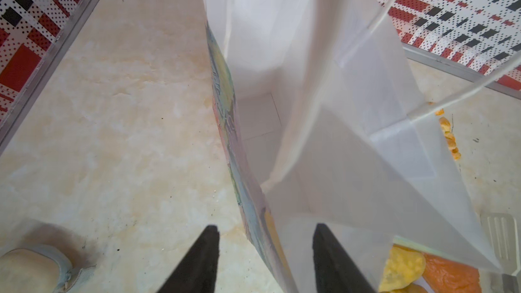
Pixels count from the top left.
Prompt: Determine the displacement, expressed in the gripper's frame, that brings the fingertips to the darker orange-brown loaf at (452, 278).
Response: 28.5 centimeters right, 26.4 centimeters down and 12.1 centimeters forward

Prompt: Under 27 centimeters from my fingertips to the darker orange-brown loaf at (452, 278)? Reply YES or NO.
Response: NO

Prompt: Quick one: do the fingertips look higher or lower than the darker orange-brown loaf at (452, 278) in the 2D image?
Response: higher

